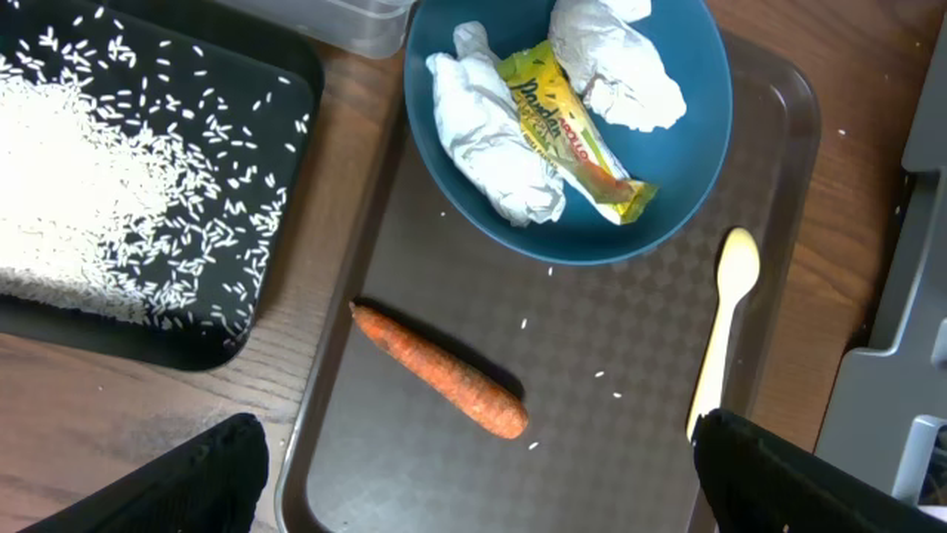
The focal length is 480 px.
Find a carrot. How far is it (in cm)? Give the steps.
Position in the image: (478, 397)
Edge pixels: (349, 307), (524, 429)
Span in pixels = sqrt((524 - 349)^2 + (429 - 307)^2) = 213 px
Real span ≈ 13.0 cm
Distance = focal length * real span / span in pixels = 480 * 13.0 / 213 = 29.3 cm
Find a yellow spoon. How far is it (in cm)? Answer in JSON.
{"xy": [737, 268], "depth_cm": 34.7}
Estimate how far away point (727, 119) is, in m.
0.296
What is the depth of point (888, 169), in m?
0.387
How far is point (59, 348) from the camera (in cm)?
26.6
